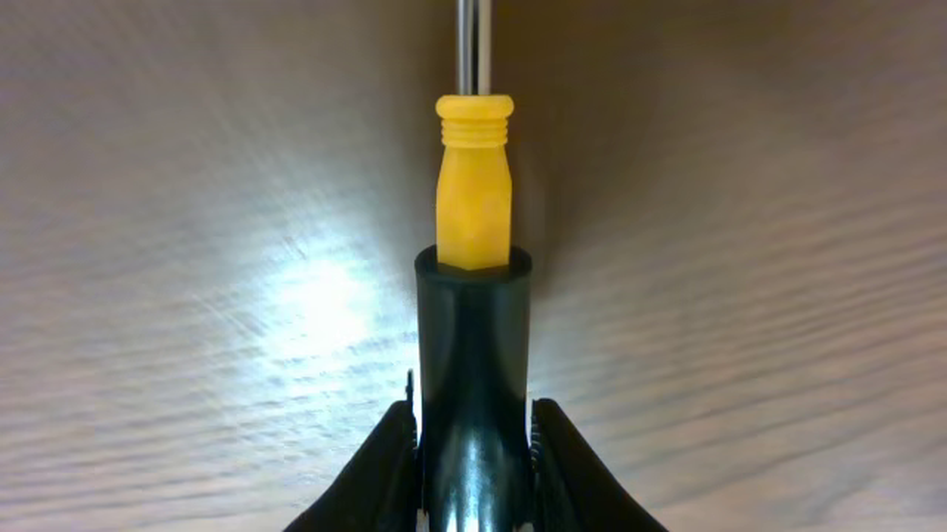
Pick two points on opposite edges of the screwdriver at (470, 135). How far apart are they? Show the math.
Real size ~ 1.1 cm
Edge pixels: (443, 135), (506, 135)
Size in pixels = 506 - 443 = 63 px
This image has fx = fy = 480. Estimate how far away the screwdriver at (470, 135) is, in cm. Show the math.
Distance = focal length * real size / size in pixels = 480 * 1.1 / 63 = 8.4 cm
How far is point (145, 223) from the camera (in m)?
0.105
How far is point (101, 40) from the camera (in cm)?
9.0
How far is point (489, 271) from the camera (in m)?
0.081
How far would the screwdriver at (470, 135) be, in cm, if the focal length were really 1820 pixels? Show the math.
Distance = focal length * real size / size in pixels = 1820 * 1.1 / 63 = 31.8 cm
